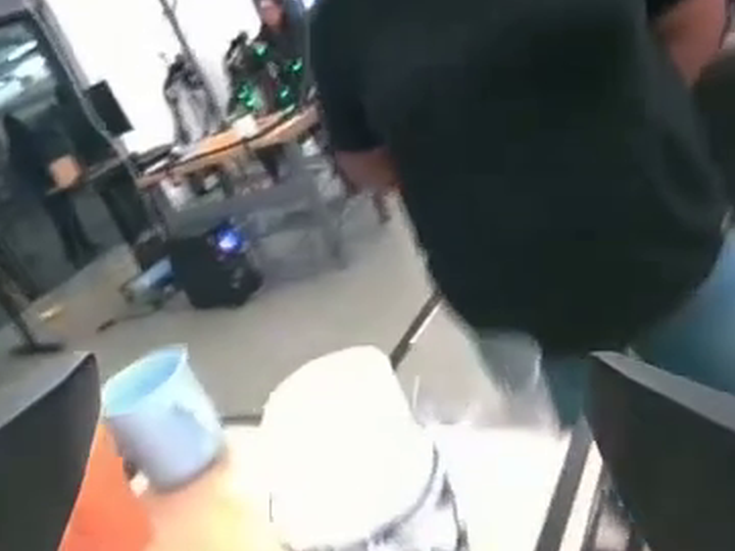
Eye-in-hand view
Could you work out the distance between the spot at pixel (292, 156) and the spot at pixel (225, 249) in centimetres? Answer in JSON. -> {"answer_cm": 69}
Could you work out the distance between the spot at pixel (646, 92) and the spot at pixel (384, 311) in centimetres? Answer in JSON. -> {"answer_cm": 252}
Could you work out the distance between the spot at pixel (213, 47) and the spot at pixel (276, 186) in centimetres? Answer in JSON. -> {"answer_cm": 126}
